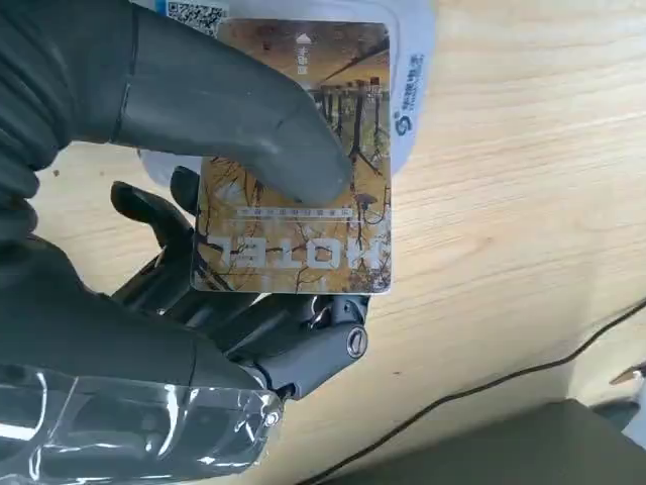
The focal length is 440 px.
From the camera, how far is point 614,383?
19.06 inches

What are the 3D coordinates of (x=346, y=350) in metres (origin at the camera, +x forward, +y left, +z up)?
(0.127, -0.007, -0.031)

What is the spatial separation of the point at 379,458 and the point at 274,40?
15.71 inches

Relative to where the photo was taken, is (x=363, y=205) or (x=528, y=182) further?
(x=528, y=182)

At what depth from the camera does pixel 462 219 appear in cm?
27.9

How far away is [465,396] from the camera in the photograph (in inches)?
15.74

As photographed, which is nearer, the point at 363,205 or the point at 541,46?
the point at 363,205

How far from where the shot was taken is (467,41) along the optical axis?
21.4 centimetres

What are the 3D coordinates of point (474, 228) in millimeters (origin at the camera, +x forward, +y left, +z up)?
(287, -101, 9)

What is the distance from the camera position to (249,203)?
0.123 metres

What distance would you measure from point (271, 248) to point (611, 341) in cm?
44.6

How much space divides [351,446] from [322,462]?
0.030m

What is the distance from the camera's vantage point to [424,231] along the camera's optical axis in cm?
27.5

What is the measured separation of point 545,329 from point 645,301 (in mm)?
117

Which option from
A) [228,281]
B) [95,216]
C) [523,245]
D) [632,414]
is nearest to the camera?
[228,281]

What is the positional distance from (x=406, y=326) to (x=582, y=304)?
178 mm

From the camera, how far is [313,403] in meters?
0.340

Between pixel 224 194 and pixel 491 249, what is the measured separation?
9.09 inches

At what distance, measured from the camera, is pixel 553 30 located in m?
0.224

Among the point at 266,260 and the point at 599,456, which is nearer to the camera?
the point at 266,260

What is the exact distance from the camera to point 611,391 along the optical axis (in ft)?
1.625

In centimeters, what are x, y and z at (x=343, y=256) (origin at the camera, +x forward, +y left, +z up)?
(12.1, -0.6, -0.4)

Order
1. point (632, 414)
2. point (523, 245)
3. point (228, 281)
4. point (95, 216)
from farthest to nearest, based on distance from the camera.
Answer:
1. point (632, 414)
2. point (523, 245)
3. point (95, 216)
4. point (228, 281)
